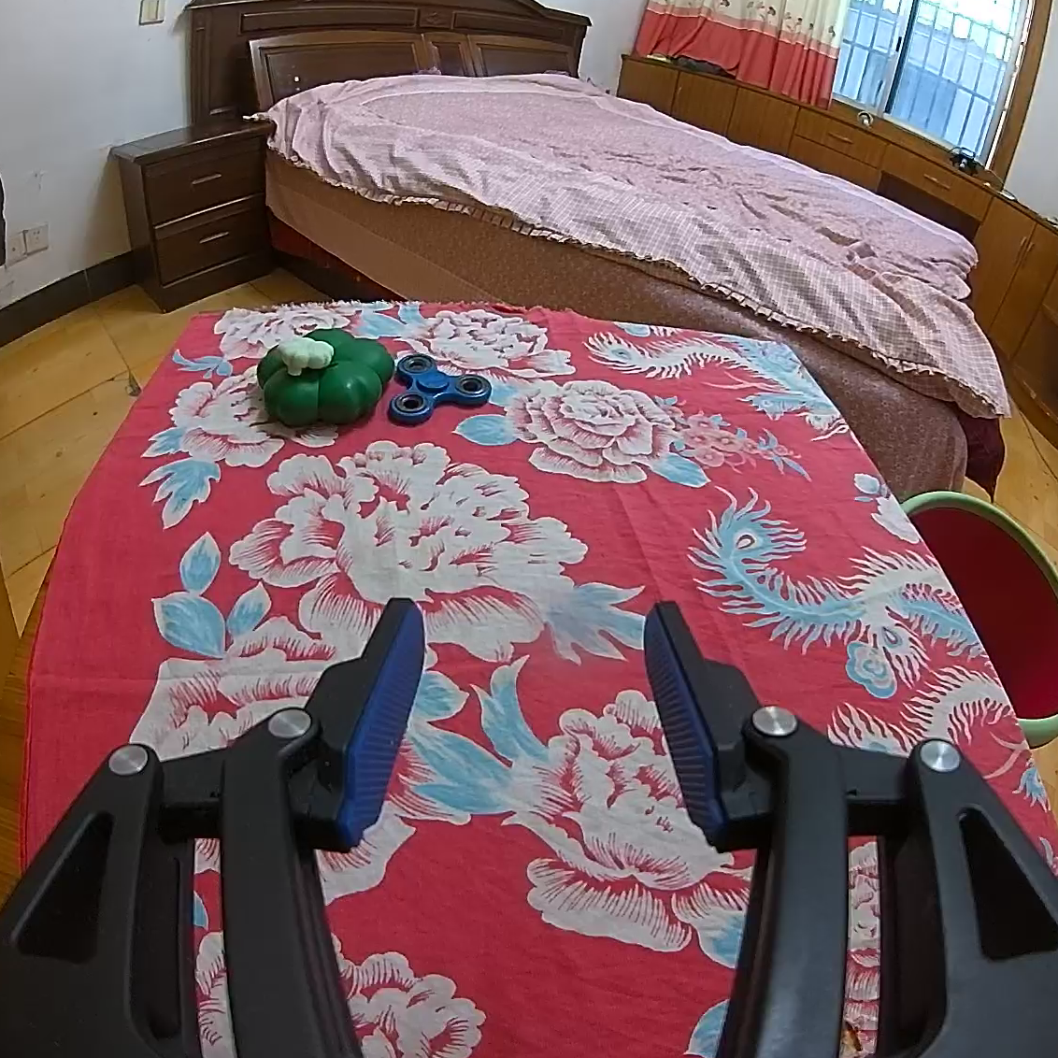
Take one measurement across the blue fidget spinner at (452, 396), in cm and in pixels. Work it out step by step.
True span ~ 5.6 cm
Edges: (404, 387), (484, 403)
Apparent span = sqrt((484 - 404)**2 + (403 - 387)**2) = 82 px
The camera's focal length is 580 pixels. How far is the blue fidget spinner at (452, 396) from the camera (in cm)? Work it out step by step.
Distance = focal length * true span / apparent span = 580 * 5.6 / 82 = 39.6 cm
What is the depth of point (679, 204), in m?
1.077
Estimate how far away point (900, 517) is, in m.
0.359
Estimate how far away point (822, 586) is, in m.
0.304
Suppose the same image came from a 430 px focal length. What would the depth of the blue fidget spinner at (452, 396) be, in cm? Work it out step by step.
Distance = focal length * true span / apparent span = 430 * 5.6 / 82 = 29.4 cm
